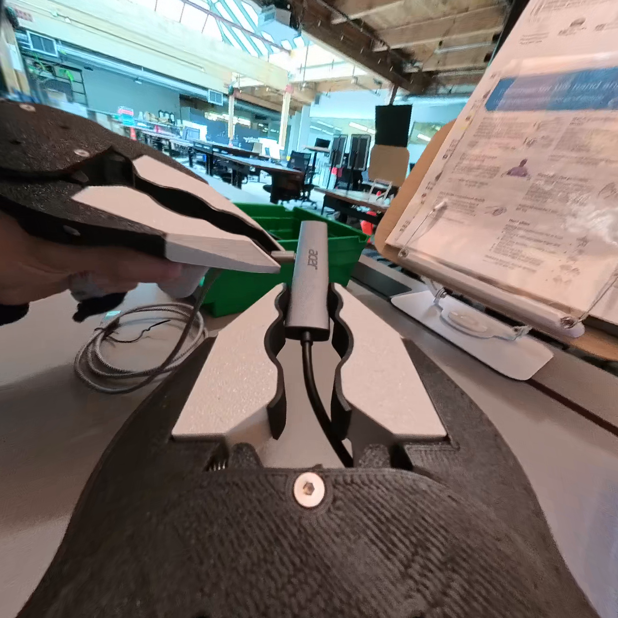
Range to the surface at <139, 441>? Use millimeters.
61 millimeters.

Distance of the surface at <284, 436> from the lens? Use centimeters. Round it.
21 centimeters.

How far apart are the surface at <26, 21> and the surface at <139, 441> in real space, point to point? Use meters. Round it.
8.04 meters.

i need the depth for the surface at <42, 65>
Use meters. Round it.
4.76 meters.

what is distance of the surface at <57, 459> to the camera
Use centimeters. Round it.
17 centimeters.

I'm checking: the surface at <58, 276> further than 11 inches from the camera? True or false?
False.

